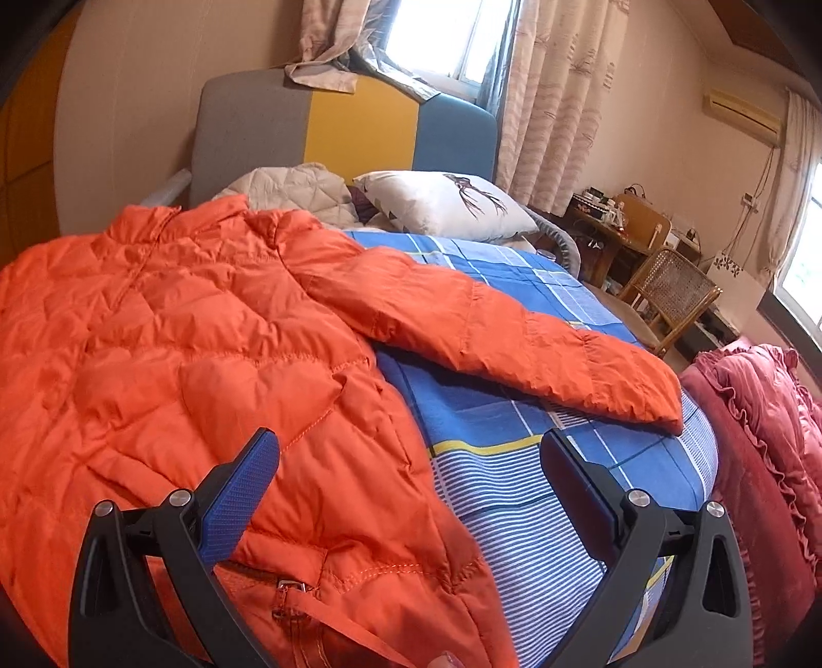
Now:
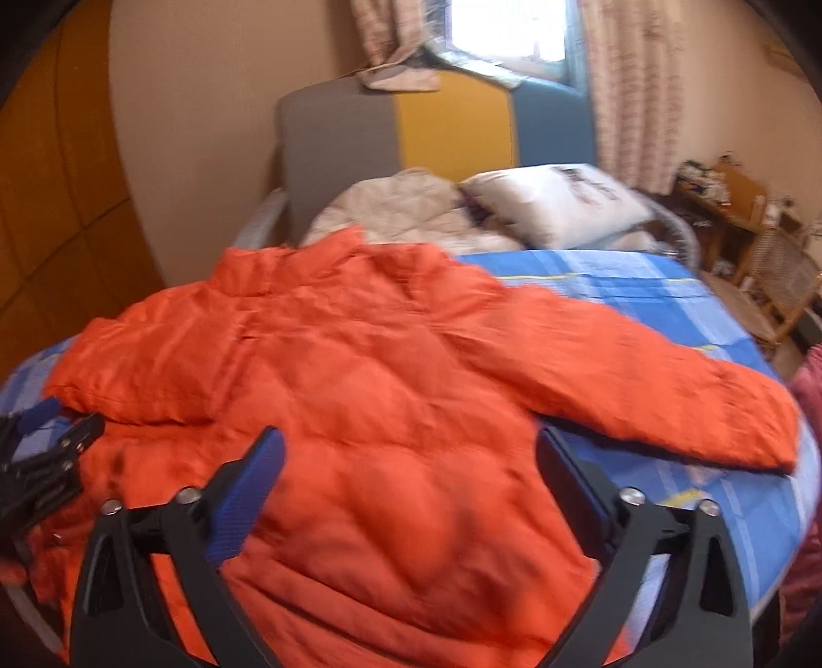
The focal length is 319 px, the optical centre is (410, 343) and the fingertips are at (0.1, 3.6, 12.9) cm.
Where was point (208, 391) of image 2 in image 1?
[86, 311]
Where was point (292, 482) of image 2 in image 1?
[138, 375]
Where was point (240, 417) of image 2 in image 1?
[108, 330]
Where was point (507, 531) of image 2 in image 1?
[325, 422]
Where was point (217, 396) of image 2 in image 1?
[93, 314]
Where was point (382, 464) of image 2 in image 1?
[219, 364]
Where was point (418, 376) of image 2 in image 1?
[267, 302]
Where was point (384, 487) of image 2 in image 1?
[216, 381]
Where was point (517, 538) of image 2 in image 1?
[334, 428]
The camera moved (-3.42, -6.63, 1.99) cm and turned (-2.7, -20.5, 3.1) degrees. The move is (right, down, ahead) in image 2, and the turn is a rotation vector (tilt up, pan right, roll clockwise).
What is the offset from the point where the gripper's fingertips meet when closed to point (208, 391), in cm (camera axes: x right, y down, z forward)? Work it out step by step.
Match in image 1: (86, 311)
Lens distortion: too large to triangulate
Estimated depth ≈ 23.2 cm
Right of the camera ≈ -17.4 cm
Down from the camera ≈ 4.2 cm
From the fingertips = (right, down, depth) − fingertips = (-17.4, 4.2, 23.2) − (0.1, 3.6, 12.9) = (-17.5, 0.6, 10.3) cm
Between the fingers? no
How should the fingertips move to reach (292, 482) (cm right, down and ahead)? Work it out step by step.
Match in image 1: (138, 375)
Lens distortion: large, but it mostly cancels out here
With the camera's turn undone = (138, 375) rotated by (2.7, 20.5, -3.1) degrees = (296, 364)
Parallax in y = 364 − 482 = -118 px
Pixels from centre = 364 − 343 = 21 px
Depth = (focal length × move down − pixels from centre × move ahead) ÷ parallax = (319 × (-6.63) − 21 × 1.99) ÷ (-118) = (-2114.97 − 41.79) ÷ (-118) = -2156.76 ÷ (-118) = 18.3 cm
Right of the camera ≈ -7.6 cm
Down from the camera ≈ 9.0 cm
From the fingertips = (right, down, depth) − fingertips = (-7.6, 9.0, 18.3) − (0.1, 3.6, 12.9) = (-7.7, 5.4, 5.4) cm
Between the fingers? no
